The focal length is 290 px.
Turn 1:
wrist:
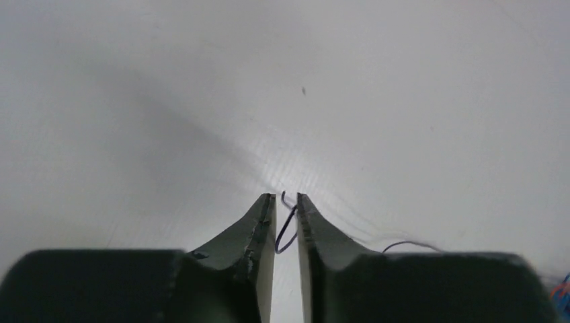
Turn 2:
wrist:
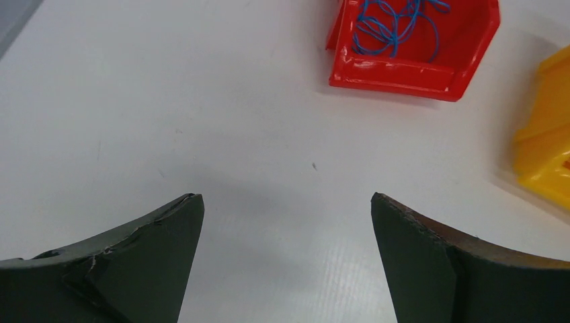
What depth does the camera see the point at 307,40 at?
11.7in.
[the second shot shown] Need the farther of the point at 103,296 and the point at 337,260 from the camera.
The point at 337,260.
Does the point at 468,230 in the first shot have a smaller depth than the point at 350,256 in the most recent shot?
Nope.
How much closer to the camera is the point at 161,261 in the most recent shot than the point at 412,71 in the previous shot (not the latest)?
7.0in.
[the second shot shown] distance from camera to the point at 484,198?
10.6in.
